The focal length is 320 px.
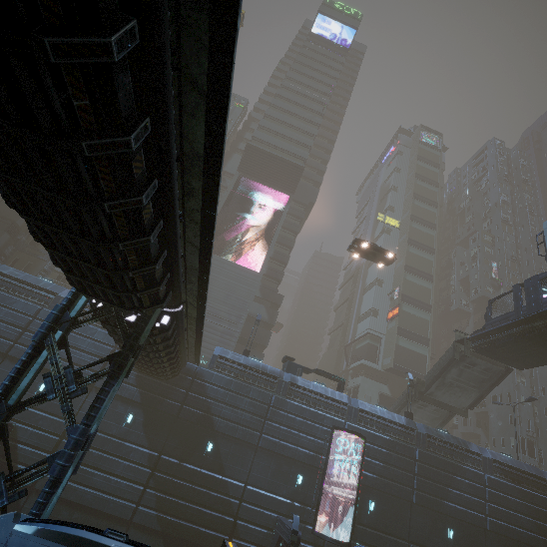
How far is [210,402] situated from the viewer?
75.0ft

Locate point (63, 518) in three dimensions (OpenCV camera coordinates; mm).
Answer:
(-12131, 14149, 18617)

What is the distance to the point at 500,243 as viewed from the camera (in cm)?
5930

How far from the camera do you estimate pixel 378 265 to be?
98.7ft

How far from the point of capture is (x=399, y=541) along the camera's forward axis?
2160 cm

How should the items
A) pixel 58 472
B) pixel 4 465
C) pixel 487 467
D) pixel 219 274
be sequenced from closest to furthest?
1. pixel 58 472
2. pixel 4 465
3. pixel 487 467
4. pixel 219 274

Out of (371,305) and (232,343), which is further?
(371,305)

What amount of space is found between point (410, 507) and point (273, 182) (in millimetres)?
40987

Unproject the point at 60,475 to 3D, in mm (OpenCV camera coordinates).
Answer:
(-5855, 5553, 8860)

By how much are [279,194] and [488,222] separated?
43.6 meters

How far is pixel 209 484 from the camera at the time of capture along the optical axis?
67.9 ft

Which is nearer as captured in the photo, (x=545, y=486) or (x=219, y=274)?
(x=545, y=486)

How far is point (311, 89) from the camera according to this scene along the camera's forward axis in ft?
187

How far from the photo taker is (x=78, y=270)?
8.69 metres

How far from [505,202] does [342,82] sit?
43.3 m

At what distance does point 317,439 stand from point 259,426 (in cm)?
457

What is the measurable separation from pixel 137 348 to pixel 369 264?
5684 cm

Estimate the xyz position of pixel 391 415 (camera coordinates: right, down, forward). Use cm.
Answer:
(975, 1171, 2619)

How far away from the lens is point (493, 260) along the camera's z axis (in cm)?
5857

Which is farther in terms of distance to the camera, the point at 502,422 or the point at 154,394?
the point at 502,422

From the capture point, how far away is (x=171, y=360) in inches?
698

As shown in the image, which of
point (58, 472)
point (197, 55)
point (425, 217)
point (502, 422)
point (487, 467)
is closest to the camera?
point (197, 55)

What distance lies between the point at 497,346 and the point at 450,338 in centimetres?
4249
